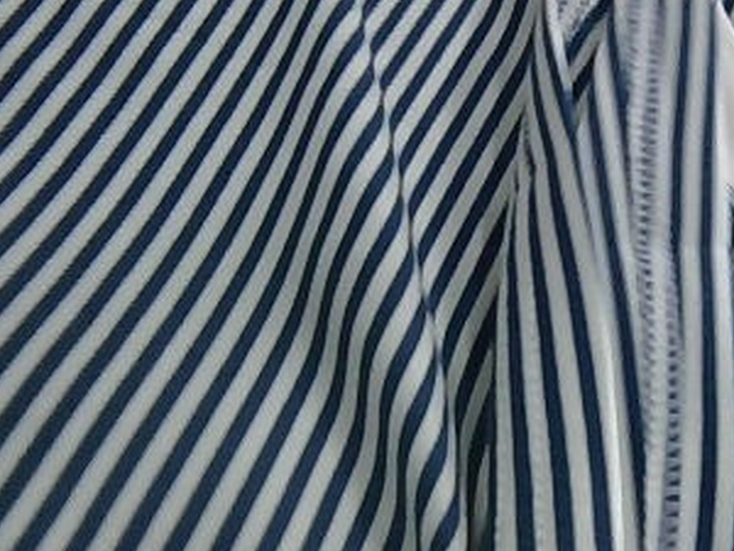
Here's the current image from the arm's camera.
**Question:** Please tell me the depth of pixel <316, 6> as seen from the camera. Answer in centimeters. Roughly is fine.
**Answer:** 24cm.

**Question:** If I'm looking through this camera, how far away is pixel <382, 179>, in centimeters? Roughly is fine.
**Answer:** The depth is 22cm.

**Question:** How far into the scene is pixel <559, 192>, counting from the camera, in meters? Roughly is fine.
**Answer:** Its depth is about 0.21m.

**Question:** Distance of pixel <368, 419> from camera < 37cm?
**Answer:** yep

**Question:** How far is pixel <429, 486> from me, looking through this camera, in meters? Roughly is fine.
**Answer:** It's about 0.19m away.

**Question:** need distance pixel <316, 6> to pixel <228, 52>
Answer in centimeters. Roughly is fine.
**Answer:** It comes to 2cm.

